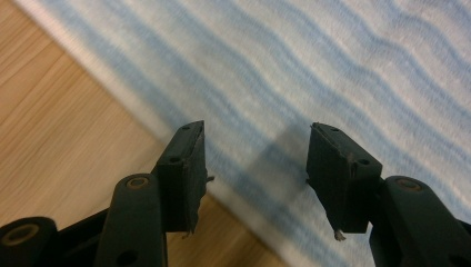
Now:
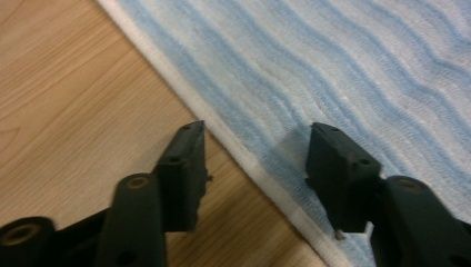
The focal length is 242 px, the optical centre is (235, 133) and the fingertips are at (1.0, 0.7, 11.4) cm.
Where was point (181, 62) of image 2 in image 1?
[115, 63]
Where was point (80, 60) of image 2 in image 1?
[12, 69]
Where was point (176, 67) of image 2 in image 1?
[111, 68]
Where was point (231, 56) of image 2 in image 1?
[167, 52]
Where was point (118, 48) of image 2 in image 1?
[49, 53]
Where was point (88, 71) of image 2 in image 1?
[22, 80]
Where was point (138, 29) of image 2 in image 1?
[67, 31]
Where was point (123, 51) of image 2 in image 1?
[56, 56]
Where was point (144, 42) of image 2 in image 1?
[75, 45]
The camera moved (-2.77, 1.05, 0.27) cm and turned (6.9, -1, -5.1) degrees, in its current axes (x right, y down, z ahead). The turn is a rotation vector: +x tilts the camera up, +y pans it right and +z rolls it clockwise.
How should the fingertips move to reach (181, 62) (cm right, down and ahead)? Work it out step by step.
In image 1: (115, 63)
Lens distortion: small
With the camera's turn undone = (115, 63) rotated by (-6.9, 1, 5.1) degrees = (129, 84)
Parallax in x = 129 - 181 = -52 px
Pixels from centre = 129 - 235 = -106 px
Depth = (focal length * move right - pixels from centre * move ahead) / parallax = (242 * (-2.77) - (-106) * 0.27) / (-52) = (-670.34 - (-28.62)) / (-52) = -641.72 / (-52) = 12.3 cm
Right of the camera = (x - centre x) * depth / focal length = (181 - 235) * 12.3 / 242 = -2.7 cm
Down from the camera = (y - centre y) * depth / focal length = (62 - 133) * 12.3 / 242 = -3.6 cm
From the fingertips = (right, down, depth) - fingertips = (-2.7, -3.6, 12.3) - (1.0, 0.7, 11.4) = (-3.7, -4.3, 0.9) cm
Would the fingertips close on that exact spot? no
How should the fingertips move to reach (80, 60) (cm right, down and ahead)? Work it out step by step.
In image 1: (12, 69)
Lens distortion: small
With the camera's turn undone = (12, 69) rotated by (-6.9, 1, 5.1) degrees = (31, 82)
Parallax in x = 31 - 80 = -49 px
Pixels from centre = 31 - 235 = -204 px
Depth = (focal length * move right - pixels from centre * move ahead) / parallax = (242 * (-2.77) - (-204) * 0.27) / (-49) = (-670.34 - (-55.08)) / (-49) = -615.26 / (-49) = 12.6 cm
Right of the camera = (x - centre x) * depth / focal length = (80 - 235) * 12.6 / 242 = -8.1 cm
Down from the camera = (y - centre y) * depth / focal length = (60 - 133) * 12.6 / 242 = -3.8 cm
From the fingertips = (right, down, depth) - fingertips = (-8.1, -3.8, 12.6) - (1.0, 0.7, 11.4) = (-9.1, -4.5, 1.2) cm
Would the fingertips close on that exact spot? no
